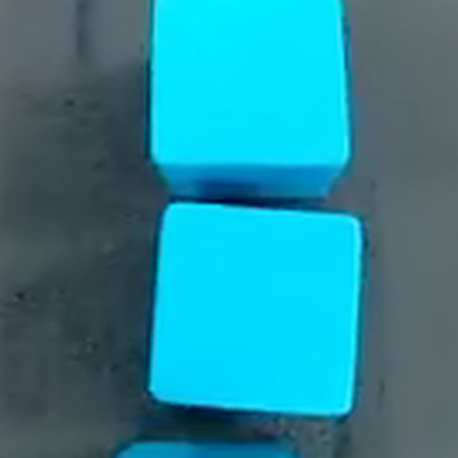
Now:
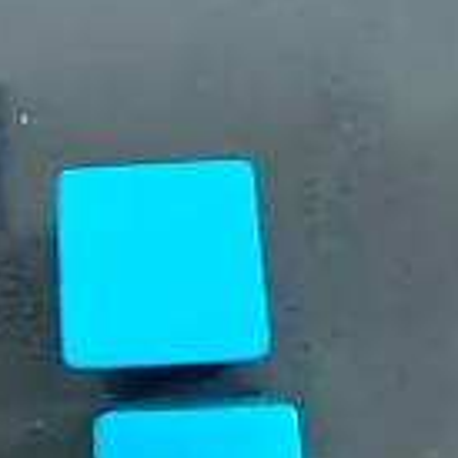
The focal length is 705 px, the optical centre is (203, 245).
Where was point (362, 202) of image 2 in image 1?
[432, 59]
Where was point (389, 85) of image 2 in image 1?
out of view
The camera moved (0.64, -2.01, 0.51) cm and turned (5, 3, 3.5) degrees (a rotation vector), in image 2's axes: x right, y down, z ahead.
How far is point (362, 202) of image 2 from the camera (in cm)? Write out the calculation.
Match in image 1: (432, 59)
Lens distortion: too large to triangulate
Depth ≈ 13.4 cm
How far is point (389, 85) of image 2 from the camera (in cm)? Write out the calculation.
Match in image 1: out of view, so can't triangulate
Depth ≈ 13.9 cm
